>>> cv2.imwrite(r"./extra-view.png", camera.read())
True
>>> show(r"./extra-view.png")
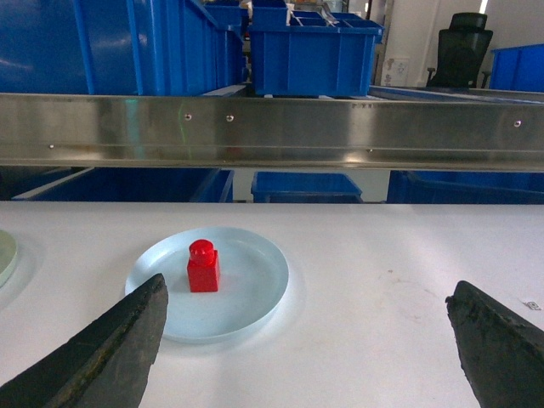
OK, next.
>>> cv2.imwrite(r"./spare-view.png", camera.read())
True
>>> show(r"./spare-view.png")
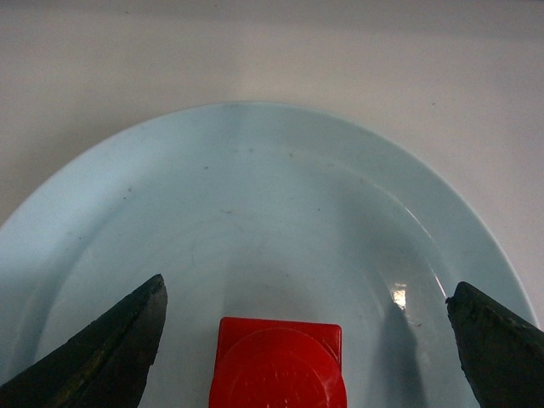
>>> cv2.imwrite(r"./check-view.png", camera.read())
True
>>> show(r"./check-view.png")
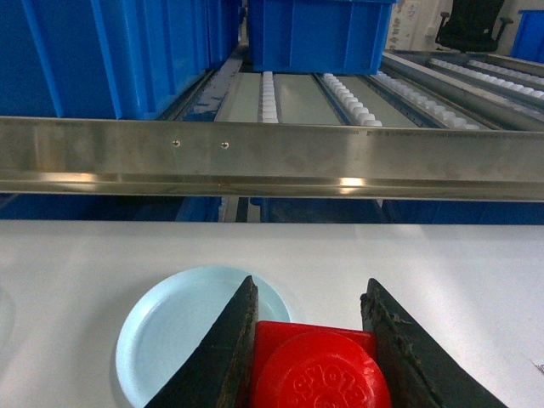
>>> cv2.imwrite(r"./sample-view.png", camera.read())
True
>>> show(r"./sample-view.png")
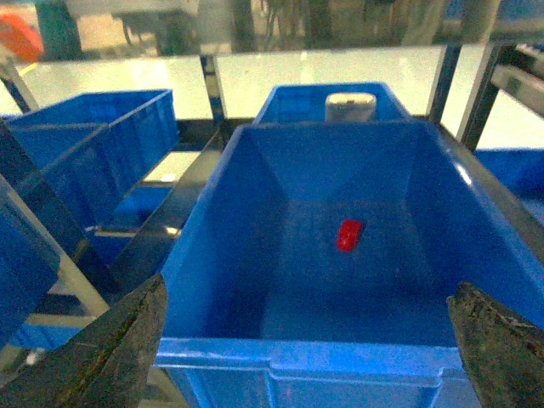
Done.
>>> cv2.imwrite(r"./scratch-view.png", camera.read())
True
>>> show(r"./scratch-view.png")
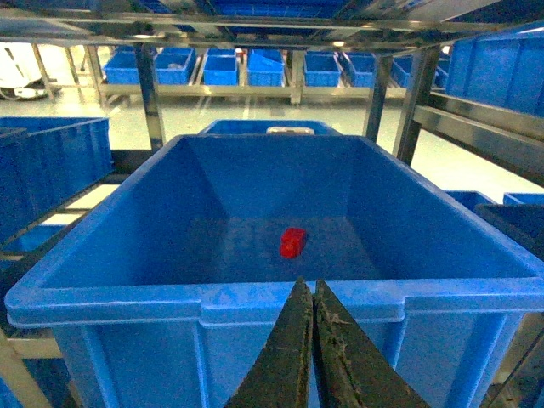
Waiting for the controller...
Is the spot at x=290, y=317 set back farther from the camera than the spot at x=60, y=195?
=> No
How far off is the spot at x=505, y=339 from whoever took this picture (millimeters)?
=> 234
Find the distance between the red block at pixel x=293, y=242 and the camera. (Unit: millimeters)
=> 552
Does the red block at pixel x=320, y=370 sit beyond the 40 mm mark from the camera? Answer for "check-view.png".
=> Yes
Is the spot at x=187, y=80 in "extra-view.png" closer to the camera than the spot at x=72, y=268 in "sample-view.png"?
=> No
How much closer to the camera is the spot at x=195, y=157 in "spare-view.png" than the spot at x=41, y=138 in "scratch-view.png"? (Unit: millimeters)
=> 568
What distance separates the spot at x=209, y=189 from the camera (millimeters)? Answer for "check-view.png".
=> 430
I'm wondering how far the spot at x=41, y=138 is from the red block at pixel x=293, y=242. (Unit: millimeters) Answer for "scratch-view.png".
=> 582
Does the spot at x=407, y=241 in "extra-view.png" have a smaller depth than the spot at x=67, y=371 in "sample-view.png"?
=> No
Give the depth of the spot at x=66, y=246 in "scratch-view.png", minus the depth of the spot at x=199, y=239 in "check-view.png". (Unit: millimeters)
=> -240
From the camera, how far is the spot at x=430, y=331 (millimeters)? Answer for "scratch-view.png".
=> 222
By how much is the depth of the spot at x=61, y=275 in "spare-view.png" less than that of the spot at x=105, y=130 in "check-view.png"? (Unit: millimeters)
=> 256
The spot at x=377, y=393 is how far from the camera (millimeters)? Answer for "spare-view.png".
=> 105
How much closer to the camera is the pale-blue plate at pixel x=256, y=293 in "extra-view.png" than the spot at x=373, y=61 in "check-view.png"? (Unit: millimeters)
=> 458
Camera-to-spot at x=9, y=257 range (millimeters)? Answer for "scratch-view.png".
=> 644
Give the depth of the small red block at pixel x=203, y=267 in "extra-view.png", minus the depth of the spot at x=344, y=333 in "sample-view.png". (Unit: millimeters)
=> -103
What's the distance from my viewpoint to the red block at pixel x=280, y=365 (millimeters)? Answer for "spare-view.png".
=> 74
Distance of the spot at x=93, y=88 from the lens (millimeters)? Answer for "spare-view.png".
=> 155
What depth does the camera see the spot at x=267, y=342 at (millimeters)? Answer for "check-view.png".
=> 84
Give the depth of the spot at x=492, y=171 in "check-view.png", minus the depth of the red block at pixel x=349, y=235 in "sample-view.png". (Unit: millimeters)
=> -145
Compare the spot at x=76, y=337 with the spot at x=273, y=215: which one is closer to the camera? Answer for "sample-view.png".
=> spot at x=76, y=337
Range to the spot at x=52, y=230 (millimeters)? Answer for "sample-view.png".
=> 388
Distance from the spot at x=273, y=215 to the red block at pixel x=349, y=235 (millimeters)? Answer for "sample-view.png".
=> 176
